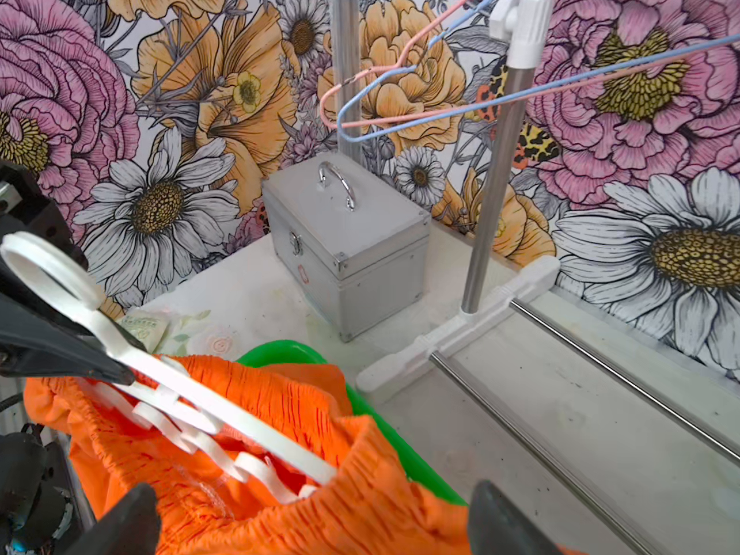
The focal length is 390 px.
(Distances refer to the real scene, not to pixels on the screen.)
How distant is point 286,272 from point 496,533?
2.155ft

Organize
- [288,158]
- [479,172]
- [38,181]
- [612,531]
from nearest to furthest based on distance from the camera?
[612,531], [38,181], [479,172], [288,158]

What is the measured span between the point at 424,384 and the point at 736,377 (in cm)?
40.6

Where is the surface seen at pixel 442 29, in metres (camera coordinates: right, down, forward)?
(0.109, -0.366, 0.637)

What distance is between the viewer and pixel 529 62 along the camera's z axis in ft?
1.18

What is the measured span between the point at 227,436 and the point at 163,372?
45mm

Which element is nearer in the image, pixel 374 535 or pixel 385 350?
pixel 374 535

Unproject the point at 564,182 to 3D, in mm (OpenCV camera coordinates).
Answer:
(279, -131, 622)

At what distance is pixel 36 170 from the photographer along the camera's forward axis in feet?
1.61

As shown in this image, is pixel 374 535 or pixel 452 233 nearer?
pixel 374 535

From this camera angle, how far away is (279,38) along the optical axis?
2.192ft

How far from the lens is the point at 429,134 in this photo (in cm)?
75.7

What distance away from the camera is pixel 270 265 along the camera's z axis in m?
0.72

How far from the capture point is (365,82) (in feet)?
2.63

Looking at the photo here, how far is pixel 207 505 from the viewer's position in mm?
178

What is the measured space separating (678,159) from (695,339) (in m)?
0.24

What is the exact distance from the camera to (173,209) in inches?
26.23
